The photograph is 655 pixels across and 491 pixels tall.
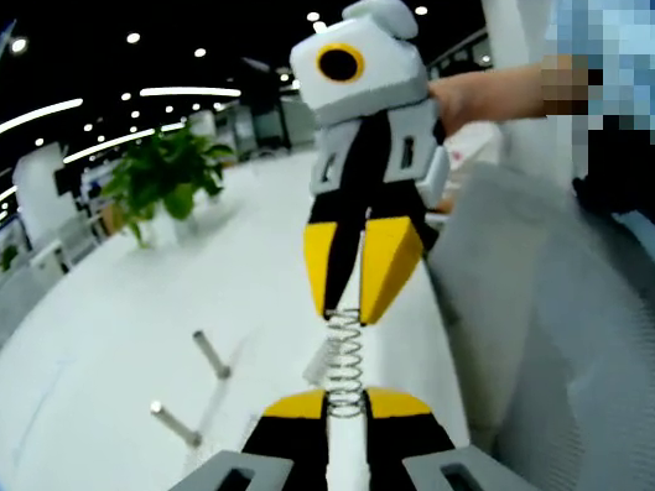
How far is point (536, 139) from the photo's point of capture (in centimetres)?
118.6

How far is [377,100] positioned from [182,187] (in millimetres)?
521

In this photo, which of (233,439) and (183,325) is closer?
(233,439)

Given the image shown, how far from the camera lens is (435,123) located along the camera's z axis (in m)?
0.125

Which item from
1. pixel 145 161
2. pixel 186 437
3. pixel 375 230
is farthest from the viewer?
pixel 145 161

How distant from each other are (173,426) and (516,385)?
27.0cm

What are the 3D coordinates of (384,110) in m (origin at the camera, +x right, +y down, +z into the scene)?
(0.034, -0.085, 0.147)

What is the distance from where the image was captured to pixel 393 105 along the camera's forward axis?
0.464ft

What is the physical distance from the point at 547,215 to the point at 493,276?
82 millimetres

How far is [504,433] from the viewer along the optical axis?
127 millimetres

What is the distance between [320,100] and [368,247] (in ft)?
0.336

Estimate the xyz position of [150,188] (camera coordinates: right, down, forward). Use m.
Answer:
(-0.393, -0.134, 0.480)

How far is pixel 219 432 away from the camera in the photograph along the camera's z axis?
16.7 cm

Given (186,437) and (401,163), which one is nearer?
(401,163)

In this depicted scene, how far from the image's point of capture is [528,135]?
3.937ft

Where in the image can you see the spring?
(346, 358)

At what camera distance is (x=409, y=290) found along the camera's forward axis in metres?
0.301

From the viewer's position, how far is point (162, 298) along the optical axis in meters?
0.371
